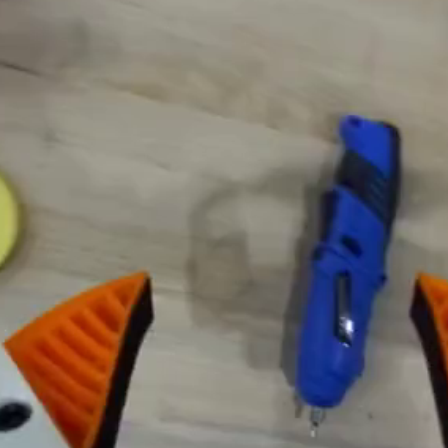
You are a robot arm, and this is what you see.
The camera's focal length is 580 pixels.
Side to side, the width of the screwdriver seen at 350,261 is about 4.9 cm.
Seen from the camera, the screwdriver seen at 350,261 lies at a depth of 38.8 cm.
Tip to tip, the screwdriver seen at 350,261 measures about 22.3 cm.
